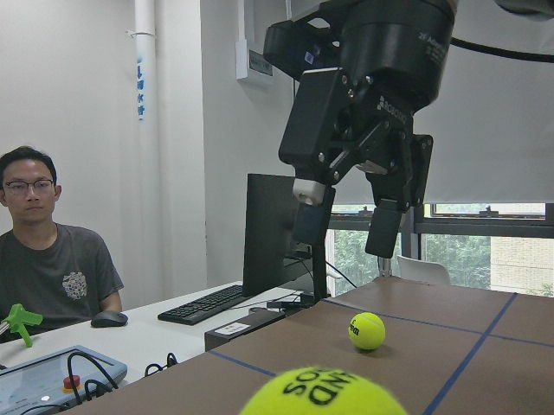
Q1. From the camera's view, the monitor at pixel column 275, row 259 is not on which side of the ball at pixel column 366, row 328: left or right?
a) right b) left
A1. a)

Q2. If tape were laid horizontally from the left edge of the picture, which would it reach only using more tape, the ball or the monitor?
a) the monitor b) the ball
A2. b)

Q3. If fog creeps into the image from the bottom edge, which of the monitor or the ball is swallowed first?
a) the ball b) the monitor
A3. a)

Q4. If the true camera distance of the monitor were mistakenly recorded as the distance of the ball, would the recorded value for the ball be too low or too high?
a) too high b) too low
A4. a)

